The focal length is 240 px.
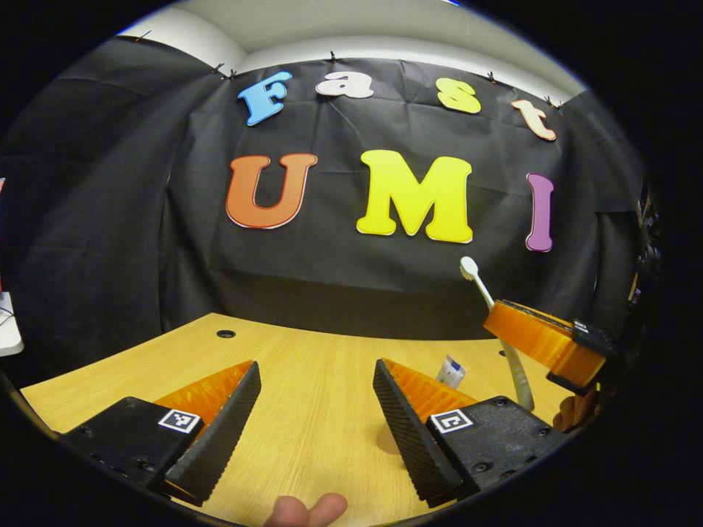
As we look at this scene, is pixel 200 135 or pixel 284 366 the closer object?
pixel 284 366

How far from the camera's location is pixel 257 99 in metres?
0.643

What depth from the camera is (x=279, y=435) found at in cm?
21.8

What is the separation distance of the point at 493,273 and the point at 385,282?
1.180ft

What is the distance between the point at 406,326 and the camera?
656mm

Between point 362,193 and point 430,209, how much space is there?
8.23 inches

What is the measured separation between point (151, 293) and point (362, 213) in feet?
2.395

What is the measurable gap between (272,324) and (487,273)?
0.691 meters

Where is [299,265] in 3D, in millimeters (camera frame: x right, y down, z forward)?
(-147, 6, 657)

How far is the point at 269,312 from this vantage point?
25.84 inches

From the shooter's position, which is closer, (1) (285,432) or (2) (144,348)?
(1) (285,432)

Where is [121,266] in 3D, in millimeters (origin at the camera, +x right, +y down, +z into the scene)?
(-651, 6, 427)

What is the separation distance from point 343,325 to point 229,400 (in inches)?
23.33

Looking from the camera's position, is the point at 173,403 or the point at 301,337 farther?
the point at 301,337

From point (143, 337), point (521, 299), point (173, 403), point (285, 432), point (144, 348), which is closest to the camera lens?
point (173, 403)

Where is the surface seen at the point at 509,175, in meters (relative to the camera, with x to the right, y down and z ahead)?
(0.584, -0.359, 0.649)

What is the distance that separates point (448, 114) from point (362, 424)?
40.11 inches

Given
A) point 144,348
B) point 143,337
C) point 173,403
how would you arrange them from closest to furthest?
point 173,403 < point 144,348 < point 143,337

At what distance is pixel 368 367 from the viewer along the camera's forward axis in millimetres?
465

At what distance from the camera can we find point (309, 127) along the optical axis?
0.657 metres

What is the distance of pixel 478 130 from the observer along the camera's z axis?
2.110 ft

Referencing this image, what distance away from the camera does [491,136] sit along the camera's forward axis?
25.41 inches

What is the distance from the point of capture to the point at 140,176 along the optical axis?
45.3 centimetres
